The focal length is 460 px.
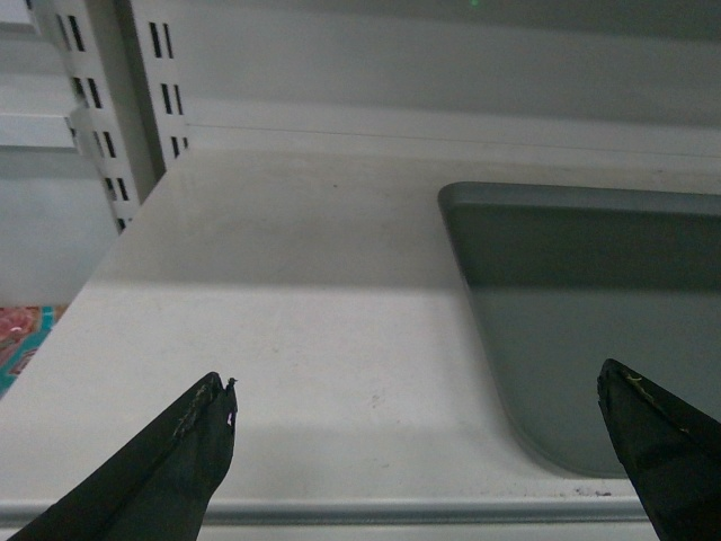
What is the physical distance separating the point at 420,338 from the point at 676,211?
11.63 inches

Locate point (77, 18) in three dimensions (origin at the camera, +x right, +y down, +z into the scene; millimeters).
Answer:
(-242, -218, 380)

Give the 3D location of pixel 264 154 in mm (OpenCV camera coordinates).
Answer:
(-100, -121, 445)

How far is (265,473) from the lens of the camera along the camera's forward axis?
191mm

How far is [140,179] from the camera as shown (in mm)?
482

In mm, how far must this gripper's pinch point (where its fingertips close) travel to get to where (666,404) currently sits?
50

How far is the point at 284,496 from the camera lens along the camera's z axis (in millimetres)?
184

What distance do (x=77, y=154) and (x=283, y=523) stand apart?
0.426 metres

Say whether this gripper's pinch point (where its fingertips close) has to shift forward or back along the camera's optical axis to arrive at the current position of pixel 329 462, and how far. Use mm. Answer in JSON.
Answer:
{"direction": "forward", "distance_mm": 97}

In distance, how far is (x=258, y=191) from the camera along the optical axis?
0.388 m

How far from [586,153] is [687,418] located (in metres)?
0.455

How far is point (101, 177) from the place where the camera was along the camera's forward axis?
0.464m

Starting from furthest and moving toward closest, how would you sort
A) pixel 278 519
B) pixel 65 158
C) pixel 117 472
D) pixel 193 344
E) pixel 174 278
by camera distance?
pixel 65 158 > pixel 174 278 > pixel 193 344 > pixel 278 519 > pixel 117 472

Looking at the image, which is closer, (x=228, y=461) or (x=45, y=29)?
(x=228, y=461)

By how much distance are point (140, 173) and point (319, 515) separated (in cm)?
42.4

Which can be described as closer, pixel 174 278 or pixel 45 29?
pixel 174 278

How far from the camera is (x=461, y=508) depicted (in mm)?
185

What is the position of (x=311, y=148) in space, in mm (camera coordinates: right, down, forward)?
(-54, -129, 451)

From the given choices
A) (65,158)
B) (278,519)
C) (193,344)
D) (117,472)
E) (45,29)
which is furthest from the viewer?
(65,158)

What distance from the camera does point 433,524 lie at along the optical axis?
0.600 ft

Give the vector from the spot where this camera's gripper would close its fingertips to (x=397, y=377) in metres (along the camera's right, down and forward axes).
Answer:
(0.007, 0.029, 0.136)

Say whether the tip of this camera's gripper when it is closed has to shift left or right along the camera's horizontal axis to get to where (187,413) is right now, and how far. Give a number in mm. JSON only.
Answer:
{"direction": "left", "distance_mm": 41}

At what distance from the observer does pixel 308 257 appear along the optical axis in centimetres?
31.8

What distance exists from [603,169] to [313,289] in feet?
1.177

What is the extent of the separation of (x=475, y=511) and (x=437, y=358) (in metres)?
0.082

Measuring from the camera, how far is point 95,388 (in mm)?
221

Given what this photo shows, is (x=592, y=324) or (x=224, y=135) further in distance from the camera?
(x=224, y=135)
